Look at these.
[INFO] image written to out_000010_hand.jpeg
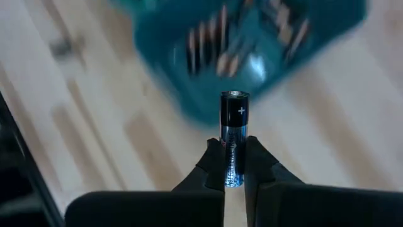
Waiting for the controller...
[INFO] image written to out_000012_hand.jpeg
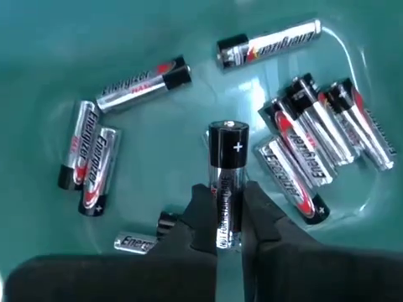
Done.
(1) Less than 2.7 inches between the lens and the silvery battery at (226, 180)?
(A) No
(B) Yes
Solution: (A)
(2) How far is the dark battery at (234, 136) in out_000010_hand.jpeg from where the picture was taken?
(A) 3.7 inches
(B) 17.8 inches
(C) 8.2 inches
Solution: (A)
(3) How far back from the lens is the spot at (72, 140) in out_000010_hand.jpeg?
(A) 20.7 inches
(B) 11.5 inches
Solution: (B)
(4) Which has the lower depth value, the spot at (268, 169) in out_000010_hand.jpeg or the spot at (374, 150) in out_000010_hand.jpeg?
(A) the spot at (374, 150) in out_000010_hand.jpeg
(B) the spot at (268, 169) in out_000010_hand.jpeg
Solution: (B)
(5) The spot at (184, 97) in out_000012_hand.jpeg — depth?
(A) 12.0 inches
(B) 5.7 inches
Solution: (B)
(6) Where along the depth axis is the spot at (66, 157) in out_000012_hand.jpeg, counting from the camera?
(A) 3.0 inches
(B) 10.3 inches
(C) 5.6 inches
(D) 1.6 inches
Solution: (C)
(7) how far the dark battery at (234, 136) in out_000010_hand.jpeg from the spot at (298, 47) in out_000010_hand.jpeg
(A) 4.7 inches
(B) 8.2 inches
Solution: (B)
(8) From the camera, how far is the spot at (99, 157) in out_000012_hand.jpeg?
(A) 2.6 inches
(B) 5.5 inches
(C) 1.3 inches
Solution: (B)
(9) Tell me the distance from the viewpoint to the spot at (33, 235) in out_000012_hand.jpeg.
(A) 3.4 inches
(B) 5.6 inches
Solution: (B)
